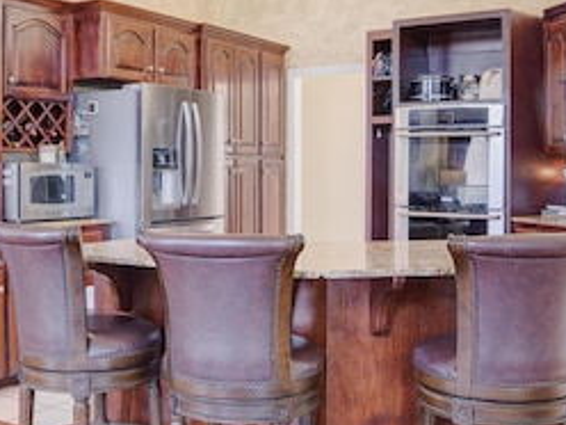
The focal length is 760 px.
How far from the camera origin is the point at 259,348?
7.34 feet

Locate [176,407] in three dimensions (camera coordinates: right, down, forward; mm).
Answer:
(-332, 593, 2350)

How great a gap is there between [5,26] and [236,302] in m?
3.01

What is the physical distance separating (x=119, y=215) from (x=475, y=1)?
3.04 meters

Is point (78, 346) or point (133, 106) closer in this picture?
point (78, 346)

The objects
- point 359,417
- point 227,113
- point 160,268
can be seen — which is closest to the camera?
point 160,268

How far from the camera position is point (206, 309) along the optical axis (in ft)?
7.32

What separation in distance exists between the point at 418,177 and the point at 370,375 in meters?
2.67

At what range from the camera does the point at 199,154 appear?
5476mm

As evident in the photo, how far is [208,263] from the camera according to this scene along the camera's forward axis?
7.10 feet

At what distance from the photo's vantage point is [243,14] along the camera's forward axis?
6929 mm

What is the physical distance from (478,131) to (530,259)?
9.51ft

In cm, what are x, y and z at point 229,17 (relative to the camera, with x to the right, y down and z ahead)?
(-51, -183, 694)

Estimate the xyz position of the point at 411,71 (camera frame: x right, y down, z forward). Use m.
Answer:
(0.89, -1.00, 5.38)

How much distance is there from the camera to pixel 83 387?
8.21 feet

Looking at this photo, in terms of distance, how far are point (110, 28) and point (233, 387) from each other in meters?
3.25

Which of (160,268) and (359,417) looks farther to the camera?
(359,417)

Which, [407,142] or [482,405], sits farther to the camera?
[407,142]

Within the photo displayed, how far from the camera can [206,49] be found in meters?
5.74

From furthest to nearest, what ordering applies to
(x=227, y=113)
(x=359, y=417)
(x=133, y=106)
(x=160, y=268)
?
(x=227, y=113) → (x=133, y=106) → (x=359, y=417) → (x=160, y=268)

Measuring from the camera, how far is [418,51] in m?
5.44

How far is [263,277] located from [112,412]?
123 cm

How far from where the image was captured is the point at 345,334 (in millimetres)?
2667
